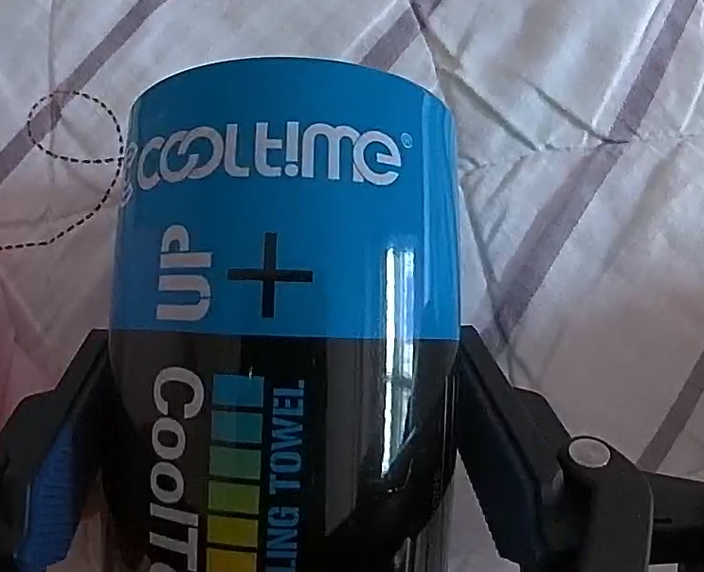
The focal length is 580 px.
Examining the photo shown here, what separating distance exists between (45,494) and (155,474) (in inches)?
0.65

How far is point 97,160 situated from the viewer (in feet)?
0.464

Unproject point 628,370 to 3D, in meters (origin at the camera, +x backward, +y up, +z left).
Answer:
(-0.144, -0.025, -0.074)

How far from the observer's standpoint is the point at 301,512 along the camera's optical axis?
77 mm

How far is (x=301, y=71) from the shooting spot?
0.083m

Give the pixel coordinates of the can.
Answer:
[287, 381]

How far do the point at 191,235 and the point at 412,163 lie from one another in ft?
0.118

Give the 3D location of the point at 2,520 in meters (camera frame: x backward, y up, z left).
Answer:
(-0.064, -0.034, 0.045)

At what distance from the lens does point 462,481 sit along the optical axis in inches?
5.40

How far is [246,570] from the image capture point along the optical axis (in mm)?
76

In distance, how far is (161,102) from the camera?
0.086 meters

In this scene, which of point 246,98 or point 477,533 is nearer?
point 246,98

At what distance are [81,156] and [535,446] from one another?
0.129 meters

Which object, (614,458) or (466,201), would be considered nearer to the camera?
(614,458)

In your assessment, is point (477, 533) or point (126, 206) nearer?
point (126, 206)

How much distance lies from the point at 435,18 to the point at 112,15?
0.096m

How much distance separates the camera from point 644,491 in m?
0.072

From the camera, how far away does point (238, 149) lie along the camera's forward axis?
0.081m
